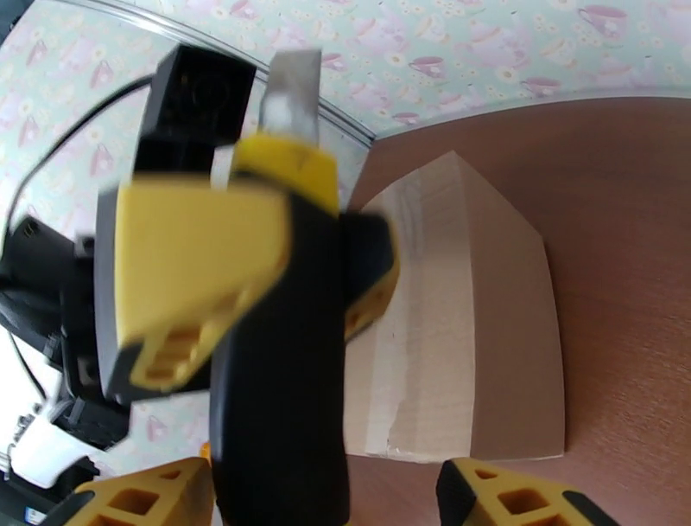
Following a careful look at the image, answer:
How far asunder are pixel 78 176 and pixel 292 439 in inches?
27.99

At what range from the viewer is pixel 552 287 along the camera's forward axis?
317 millimetres

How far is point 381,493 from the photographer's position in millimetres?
407

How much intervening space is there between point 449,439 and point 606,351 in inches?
7.68

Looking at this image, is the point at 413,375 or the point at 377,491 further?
the point at 377,491

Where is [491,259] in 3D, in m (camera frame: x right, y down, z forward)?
(0.115, -0.023, 0.245)

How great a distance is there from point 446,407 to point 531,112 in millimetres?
441

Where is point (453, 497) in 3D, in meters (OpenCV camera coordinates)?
(0.031, 0.053, 0.079)

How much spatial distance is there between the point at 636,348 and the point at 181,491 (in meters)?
0.34

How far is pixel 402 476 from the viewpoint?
1.288 ft

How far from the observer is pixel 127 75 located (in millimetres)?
539

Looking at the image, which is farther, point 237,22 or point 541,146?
point 237,22

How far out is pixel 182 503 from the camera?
0.213 ft

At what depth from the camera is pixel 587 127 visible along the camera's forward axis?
0.32 meters

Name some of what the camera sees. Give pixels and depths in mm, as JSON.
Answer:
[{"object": "utility knife", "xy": [275, 363], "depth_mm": 81}]

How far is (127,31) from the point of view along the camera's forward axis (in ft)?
1.66

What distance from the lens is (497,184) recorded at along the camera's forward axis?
16.94 inches
